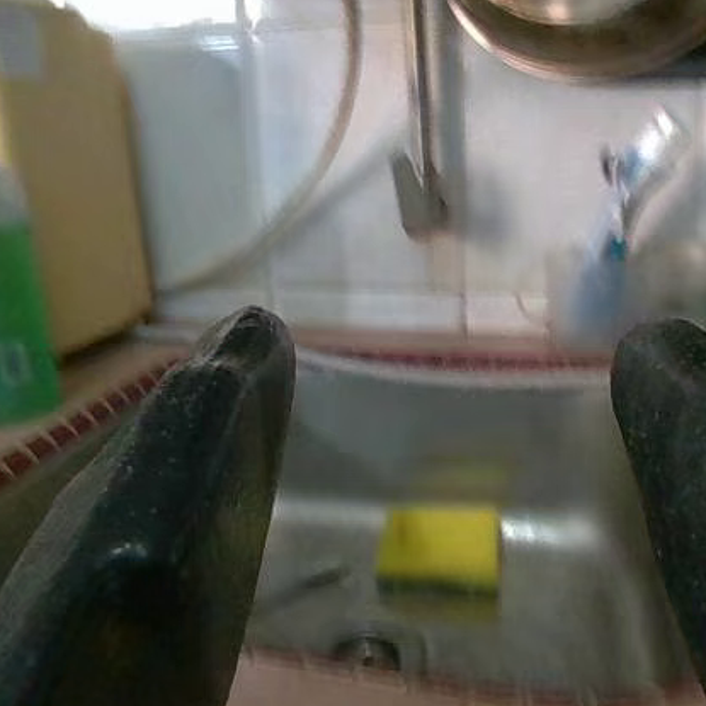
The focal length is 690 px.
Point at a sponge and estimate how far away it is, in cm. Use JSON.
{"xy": [436, 546], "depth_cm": 54.0}
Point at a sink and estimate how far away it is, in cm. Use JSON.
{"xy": [359, 563], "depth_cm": 56.2}
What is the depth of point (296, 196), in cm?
64.0
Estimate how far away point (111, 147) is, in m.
0.617
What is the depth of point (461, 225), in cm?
61.2
